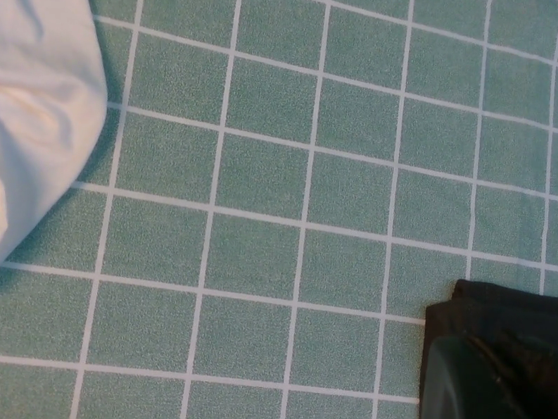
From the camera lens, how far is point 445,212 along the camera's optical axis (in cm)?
36.4

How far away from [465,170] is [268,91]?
124 millimetres

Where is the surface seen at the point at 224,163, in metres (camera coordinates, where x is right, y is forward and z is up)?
(-0.028, 0.326, 0.024)

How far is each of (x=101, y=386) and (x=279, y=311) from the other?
0.306 feet

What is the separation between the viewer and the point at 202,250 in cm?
31.4

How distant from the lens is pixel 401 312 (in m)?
0.343

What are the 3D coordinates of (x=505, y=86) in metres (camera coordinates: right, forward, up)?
(0.136, 0.394, 0.074)

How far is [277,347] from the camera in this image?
31.7 centimetres

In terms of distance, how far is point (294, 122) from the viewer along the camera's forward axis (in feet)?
1.129

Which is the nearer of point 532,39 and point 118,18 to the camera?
point 118,18

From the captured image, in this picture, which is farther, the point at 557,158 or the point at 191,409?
the point at 557,158

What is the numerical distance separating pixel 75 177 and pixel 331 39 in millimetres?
163

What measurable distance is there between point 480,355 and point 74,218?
231 mm

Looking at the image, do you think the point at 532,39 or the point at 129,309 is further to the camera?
the point at 532,39

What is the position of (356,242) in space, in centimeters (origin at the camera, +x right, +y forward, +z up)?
(4.1, 34.3, -1.8)

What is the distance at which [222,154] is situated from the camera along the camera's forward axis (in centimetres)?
32.7

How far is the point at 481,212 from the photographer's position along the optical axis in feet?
1.220

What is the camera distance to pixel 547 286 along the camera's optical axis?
37.6 centimetres

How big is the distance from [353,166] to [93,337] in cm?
16.3

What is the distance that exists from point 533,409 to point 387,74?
0.954 feet

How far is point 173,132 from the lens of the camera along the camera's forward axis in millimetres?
320
